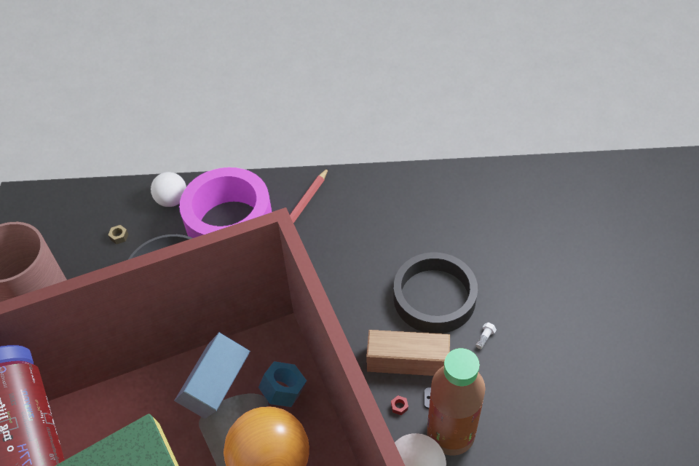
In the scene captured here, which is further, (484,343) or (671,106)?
(671,106)

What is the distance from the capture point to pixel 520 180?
1017 mm

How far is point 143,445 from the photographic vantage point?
666 mm

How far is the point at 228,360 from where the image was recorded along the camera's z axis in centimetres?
73.9

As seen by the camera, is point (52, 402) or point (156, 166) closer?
point (52, 402)

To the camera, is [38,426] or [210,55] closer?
[38,426]

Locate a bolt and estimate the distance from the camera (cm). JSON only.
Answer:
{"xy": [486, 334], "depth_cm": 87.6}

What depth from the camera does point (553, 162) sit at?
3.390 ft

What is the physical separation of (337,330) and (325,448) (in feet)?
0.565

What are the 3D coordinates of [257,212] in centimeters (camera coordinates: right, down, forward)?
(-10.6, -2.4, 94.0)

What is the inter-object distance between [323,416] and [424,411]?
0.341ft

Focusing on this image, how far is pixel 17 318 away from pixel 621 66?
1912mm

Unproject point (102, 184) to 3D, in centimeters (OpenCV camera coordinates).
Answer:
(-31.5, -6.2, 103.8)

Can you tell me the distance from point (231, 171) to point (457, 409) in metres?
0.419

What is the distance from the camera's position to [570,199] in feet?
3.268

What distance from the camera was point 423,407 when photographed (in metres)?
0.839

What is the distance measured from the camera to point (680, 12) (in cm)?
237.3

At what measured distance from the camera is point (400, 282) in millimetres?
904
